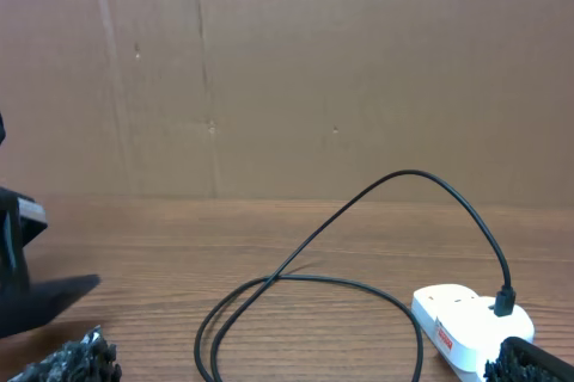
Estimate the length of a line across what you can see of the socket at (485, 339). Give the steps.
Physical size ≈ 7.1 cm
Edge pixels: (450, 366), (524, 310)
Apparent size = sqrt((524 - 450)^2 + (366 - 310)^2) = 93 px
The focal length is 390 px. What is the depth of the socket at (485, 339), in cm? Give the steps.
Depth = focal length * physical size / apparent size = 390 * 7.1 / 93 = 29.8 cm
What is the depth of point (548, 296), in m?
0.405
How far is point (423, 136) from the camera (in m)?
0.583
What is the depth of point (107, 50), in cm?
55.8
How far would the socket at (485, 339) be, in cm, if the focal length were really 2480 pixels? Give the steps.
Depth = focal length * physical size / apparent size = 2480 * 7.1 / 93 = 189.3 cm
